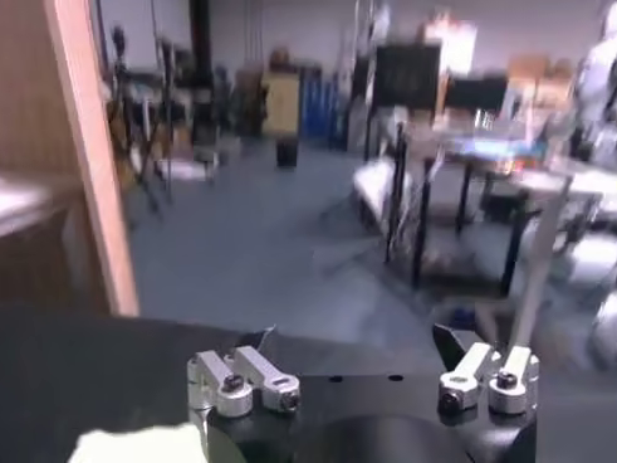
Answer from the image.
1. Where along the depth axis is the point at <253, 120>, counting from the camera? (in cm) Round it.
729 centimetres
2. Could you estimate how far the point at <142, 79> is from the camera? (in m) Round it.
4.28 metres
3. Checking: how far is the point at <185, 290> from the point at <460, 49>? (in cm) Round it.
570 centimetres
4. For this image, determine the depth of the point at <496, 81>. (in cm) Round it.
331 centimetres
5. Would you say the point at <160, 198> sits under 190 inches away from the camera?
yes
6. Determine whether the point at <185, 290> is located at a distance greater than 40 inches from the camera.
yes
